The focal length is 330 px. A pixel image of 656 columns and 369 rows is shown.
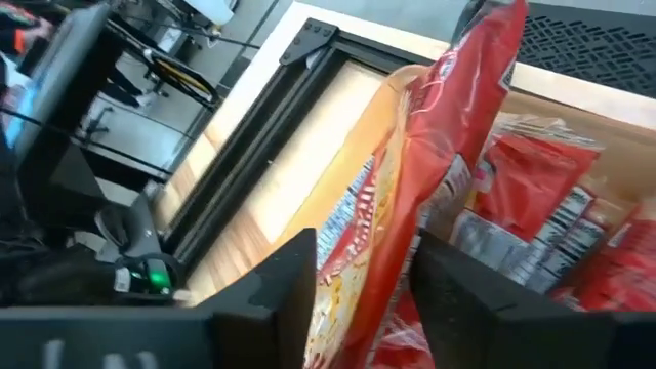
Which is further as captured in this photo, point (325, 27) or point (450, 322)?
point (325, 27)

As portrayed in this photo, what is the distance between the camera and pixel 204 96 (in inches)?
42.47

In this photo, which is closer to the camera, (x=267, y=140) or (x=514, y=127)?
(x=514, y=127)

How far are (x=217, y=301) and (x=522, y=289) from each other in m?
0.06

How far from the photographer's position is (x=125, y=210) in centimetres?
48.2

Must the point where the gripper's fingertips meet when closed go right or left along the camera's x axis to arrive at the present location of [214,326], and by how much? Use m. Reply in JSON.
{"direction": "left", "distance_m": 0.023}

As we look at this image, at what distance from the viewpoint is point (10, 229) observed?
1.092ft

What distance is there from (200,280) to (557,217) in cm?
33.6

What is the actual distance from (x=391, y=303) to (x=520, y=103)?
0.14 meters

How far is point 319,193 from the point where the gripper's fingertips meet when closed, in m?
0.11

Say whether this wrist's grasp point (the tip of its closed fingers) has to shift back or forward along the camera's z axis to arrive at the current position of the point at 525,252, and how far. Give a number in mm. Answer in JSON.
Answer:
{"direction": "forward", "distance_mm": 30}

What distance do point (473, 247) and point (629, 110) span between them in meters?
0.10

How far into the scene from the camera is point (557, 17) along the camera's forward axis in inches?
20.98

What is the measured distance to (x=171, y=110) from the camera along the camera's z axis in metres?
2.47

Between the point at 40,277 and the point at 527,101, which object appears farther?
the point at 40,277

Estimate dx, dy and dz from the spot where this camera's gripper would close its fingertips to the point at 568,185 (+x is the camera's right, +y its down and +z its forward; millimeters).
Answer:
(88, -19, 26)

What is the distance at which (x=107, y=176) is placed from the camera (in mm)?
937

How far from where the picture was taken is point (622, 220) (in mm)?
159

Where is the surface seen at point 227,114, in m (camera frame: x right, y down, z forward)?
(-0.137, -0.095, 0.440)

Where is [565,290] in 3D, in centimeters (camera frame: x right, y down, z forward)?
(11.4, 5.1, 15.8)

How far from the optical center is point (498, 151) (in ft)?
0.50

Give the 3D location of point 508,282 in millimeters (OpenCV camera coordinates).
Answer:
(37, 20, 69)

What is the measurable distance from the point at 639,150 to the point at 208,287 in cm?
35.6

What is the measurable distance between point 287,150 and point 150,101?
9.877ft

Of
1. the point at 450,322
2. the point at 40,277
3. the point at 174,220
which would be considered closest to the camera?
the point at 450,322

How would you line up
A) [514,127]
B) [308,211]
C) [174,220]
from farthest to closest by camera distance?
[174,220], [308,211], [514,127]

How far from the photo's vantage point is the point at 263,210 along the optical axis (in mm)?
340
